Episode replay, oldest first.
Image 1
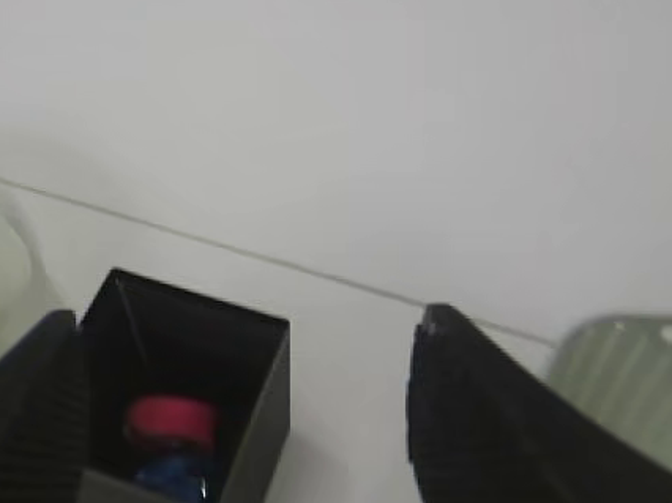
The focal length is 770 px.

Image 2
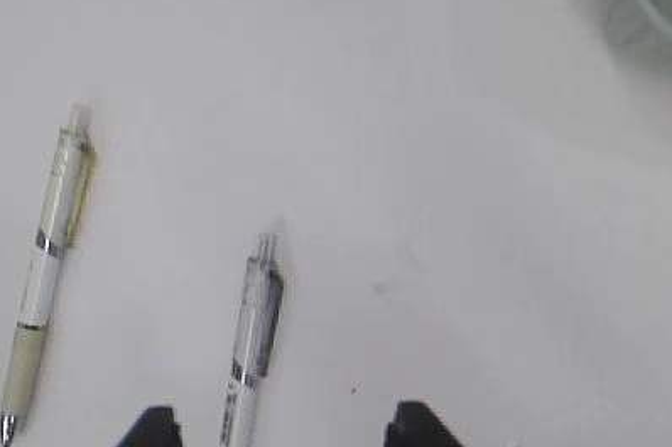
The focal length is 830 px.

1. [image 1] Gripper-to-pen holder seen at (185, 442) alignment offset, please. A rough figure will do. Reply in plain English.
21 millimetres to the left and 150 millimetres down to line up with the pen holder seen at (185, 442).
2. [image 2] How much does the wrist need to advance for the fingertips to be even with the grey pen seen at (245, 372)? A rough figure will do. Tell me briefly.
About 184 millimetres along the axis.
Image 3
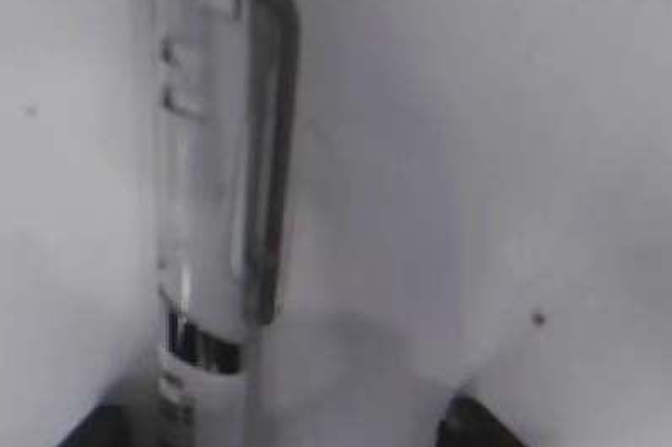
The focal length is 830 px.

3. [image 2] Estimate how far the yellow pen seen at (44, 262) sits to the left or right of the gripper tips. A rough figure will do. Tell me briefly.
Something like 94 millimetres to the left.
